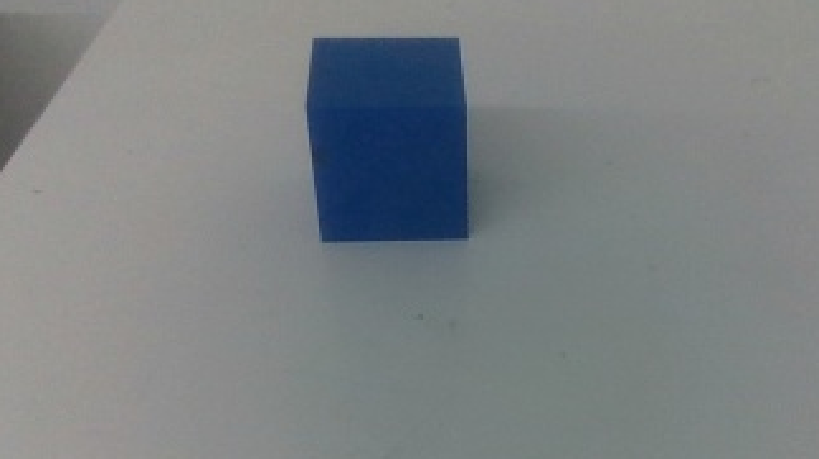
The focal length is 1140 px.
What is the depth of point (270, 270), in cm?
37.9
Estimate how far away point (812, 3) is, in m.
0.56
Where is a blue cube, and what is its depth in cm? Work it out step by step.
Location: (384, 79)
Opposite edges: (387, 39), (387, 239)
Size in pixels = 239 - 39 = 200 px
Real size ~ 6.9 cm
Distance from the camera = focal length * real size / size in pixels = 1140 * 6.9 / 200 = 39.3 cm
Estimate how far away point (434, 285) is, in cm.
37.4
